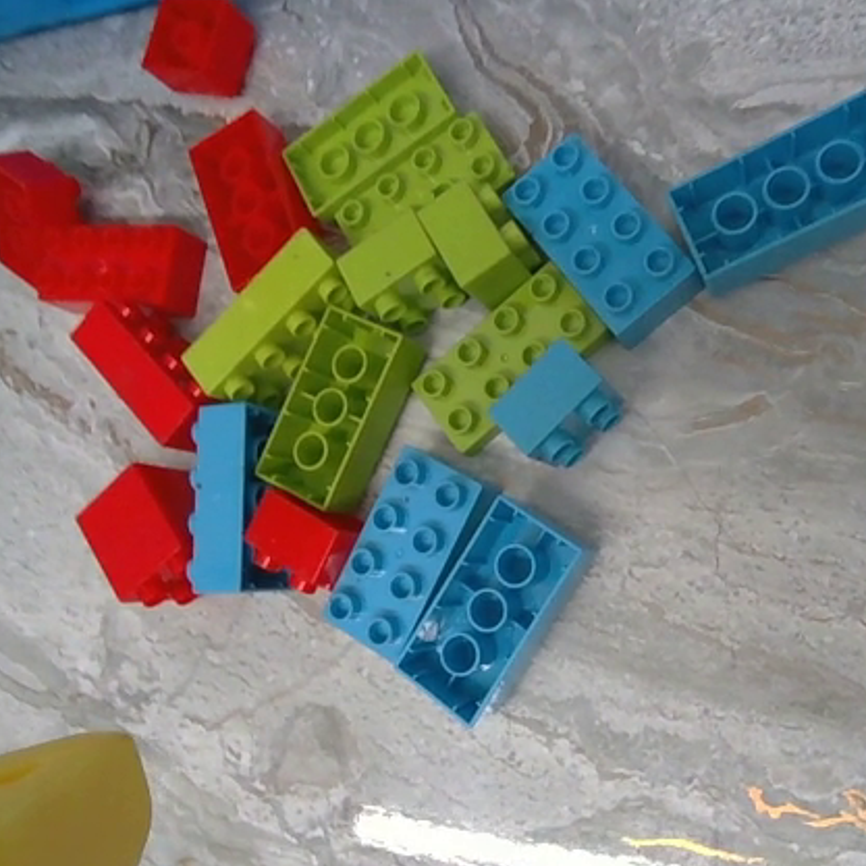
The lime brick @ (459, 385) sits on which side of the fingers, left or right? Left.
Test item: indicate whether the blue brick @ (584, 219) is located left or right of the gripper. Right.
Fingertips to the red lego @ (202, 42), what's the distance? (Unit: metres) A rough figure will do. 0.32 m.
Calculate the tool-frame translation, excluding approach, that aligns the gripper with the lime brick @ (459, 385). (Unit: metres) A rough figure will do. 0.03 m left / 0.02 m down.
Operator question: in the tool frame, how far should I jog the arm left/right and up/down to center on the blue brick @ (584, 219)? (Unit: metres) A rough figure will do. 0.02 m right / 0.03 m up.
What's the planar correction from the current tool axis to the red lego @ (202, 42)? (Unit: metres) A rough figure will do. 0.13 m left / 0.08 m up.
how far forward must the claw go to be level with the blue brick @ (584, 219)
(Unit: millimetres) 194 mm.
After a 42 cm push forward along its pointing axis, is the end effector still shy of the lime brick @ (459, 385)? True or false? False.
